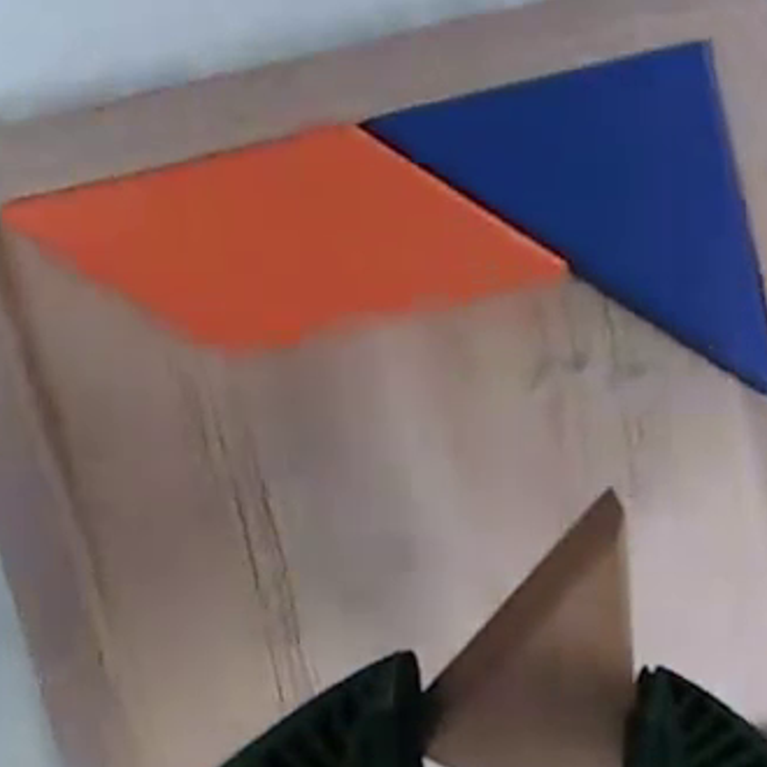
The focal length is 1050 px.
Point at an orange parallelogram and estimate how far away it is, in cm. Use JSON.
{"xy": [266, 245], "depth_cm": 16.5}
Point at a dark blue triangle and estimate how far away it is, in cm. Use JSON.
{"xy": [607, 161], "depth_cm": 17.1}
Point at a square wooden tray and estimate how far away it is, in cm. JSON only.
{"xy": [224, 533], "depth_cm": 17.0}
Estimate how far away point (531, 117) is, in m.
0.169
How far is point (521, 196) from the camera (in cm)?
16.9
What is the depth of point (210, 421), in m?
0.168
